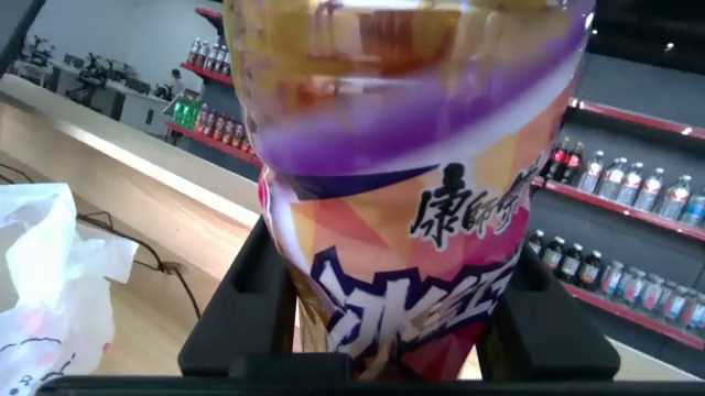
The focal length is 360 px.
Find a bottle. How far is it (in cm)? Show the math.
Pixel: (652, 186)
Edge pixels: (641, 210), (660, 169)
Size in pixels = sqrt((660 - 641)^2 + (210 - 169)^2) = 45 px
Physical size: about 20.5 cm
Depth = focal length * physical size / size in pixels = 360 * 20.5 / 45 = 164.0 cm
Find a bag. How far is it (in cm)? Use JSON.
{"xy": [62, 256], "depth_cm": 34.2}
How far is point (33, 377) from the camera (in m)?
0.29
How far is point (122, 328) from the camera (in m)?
0.44
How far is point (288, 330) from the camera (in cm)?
8.3
